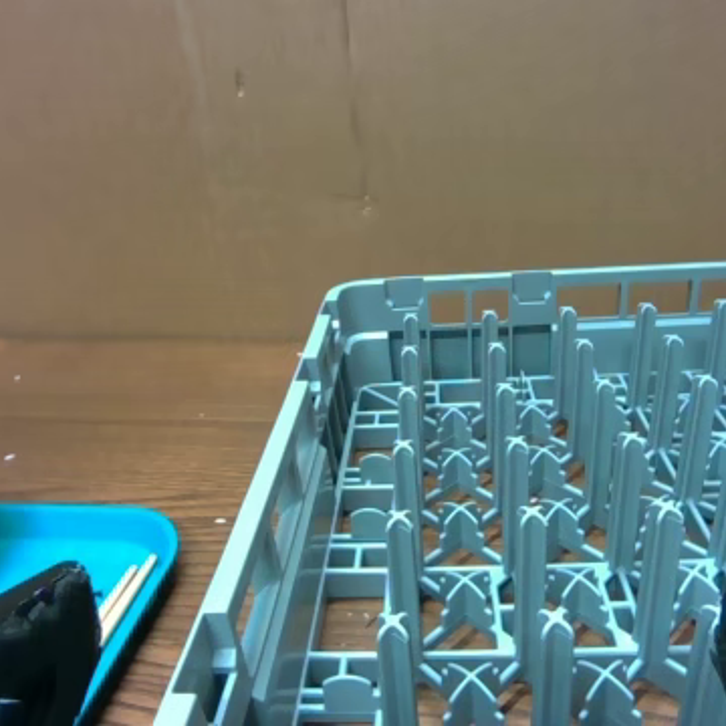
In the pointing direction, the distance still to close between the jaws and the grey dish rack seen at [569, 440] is 31.0 centimetres.
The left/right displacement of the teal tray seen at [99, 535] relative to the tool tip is 18.7 centimetres left.
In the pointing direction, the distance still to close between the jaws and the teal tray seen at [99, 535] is 24.3 centimetres.
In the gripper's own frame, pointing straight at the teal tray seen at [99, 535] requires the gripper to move down.
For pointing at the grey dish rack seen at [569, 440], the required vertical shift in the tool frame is down.
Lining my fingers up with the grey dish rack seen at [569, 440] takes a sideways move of 10.9 centimetres right.
